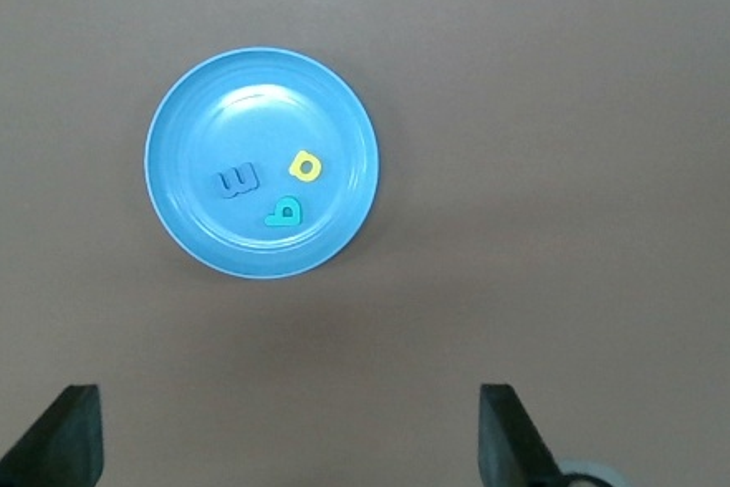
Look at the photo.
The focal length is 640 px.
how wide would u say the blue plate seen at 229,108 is It's about 0.199 m across.
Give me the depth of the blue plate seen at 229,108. The blue plate seen at 229,108 sits about 0.557 m away.
